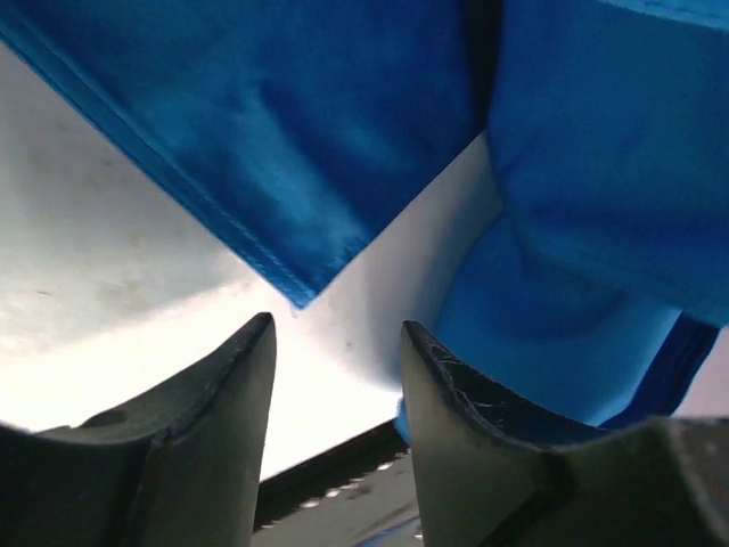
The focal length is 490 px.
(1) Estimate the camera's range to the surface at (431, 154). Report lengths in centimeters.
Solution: 19.2 cm
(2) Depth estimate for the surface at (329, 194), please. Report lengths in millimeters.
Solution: 171 mm
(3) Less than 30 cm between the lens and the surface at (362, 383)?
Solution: yes
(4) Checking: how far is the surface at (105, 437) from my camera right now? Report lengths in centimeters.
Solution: 6.0 cm
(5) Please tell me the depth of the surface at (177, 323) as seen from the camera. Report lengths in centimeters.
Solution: 15.6 cm
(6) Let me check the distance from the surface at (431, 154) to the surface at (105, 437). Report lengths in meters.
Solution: 0.160 m
